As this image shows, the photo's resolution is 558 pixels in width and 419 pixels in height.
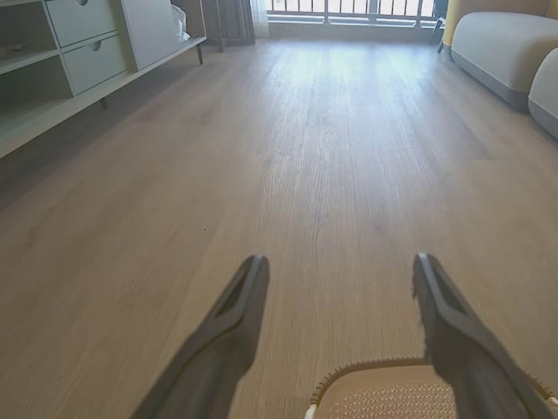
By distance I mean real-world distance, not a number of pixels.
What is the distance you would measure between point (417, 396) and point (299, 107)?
1.528m

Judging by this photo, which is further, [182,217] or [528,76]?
[528,76]

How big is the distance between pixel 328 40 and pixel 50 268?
3074 millimetres

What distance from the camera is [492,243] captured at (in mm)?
852

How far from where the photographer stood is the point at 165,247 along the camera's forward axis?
96.4cm

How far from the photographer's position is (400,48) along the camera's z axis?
2.998 meters

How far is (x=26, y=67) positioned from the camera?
134.9 cm

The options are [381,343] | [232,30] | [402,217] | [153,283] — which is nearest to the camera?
[381,343]

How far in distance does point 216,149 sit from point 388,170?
0.635m

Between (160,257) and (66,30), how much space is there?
0.885 m

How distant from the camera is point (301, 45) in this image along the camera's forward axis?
3172mm

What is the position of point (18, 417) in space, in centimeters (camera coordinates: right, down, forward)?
(-40.1, 32.3, 63.1)

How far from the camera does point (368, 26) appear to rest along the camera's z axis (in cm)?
335.9

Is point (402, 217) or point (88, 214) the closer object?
point (402, 217)

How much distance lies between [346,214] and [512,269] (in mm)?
442

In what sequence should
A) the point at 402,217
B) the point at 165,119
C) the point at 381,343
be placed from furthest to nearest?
the point at 165,119 → the point at 402,217 → the point at 381,343

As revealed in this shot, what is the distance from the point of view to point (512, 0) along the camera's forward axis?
2.259m

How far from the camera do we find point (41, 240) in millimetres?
1037

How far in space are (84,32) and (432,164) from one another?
128.6cm

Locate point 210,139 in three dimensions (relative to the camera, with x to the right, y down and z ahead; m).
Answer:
(-0.259, -0.270, 1.521)

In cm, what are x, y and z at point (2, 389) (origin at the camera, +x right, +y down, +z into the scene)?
(-45.2, 29.8, 67.7)

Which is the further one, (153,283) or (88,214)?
(88,214)

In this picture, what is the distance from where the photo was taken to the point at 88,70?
4.782 ft
